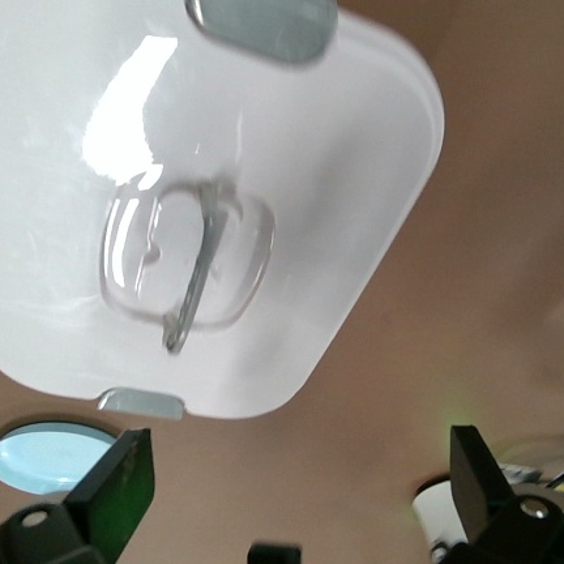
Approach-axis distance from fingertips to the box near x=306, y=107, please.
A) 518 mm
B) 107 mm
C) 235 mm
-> B)
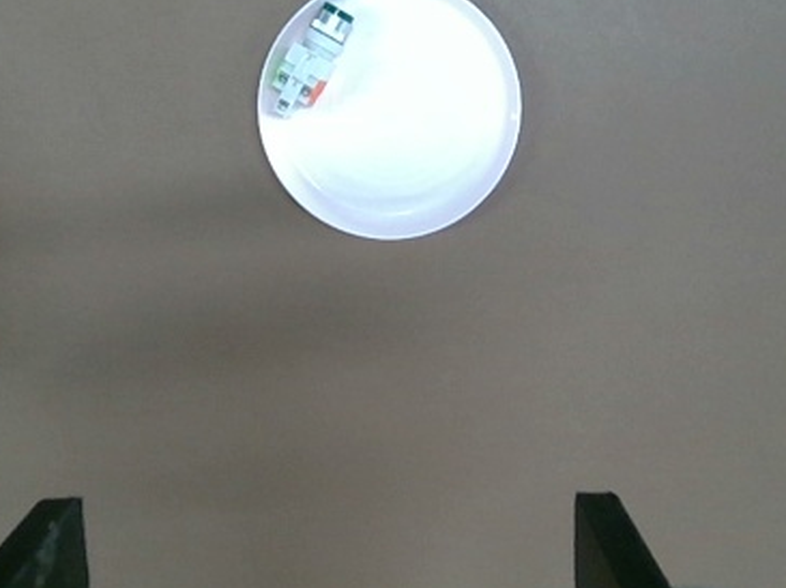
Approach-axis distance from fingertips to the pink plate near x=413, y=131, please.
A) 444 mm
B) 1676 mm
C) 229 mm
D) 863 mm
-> A)
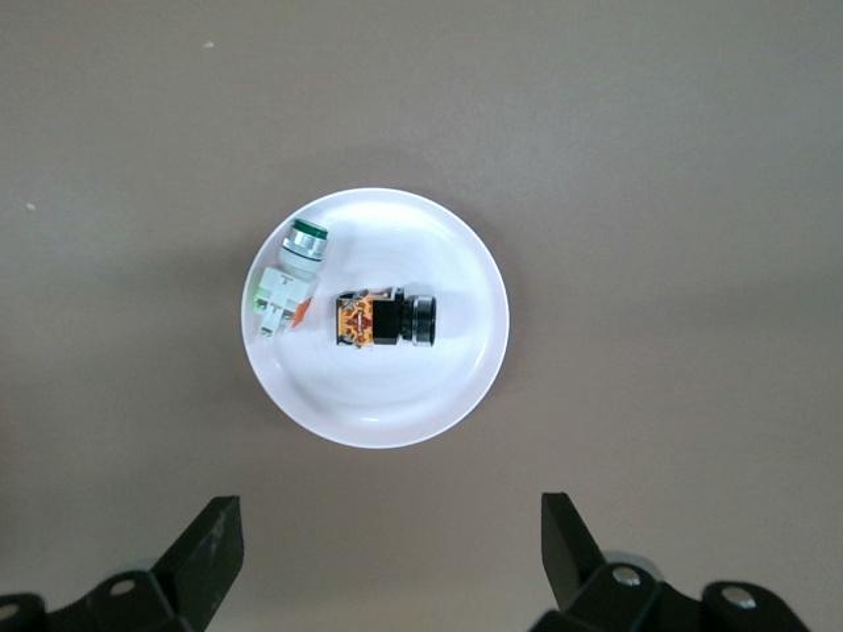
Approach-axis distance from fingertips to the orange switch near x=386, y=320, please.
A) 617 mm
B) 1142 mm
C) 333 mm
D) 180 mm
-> D)
